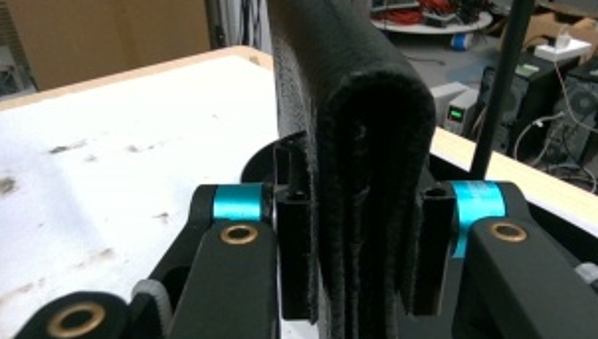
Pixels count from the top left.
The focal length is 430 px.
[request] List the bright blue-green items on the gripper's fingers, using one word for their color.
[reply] Turquoise
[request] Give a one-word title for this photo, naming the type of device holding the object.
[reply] Gripper
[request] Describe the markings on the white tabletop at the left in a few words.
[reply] Scattered dark smudges and scuffs
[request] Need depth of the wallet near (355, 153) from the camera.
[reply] 7.7 cm
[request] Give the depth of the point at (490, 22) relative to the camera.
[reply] 279.8 cm
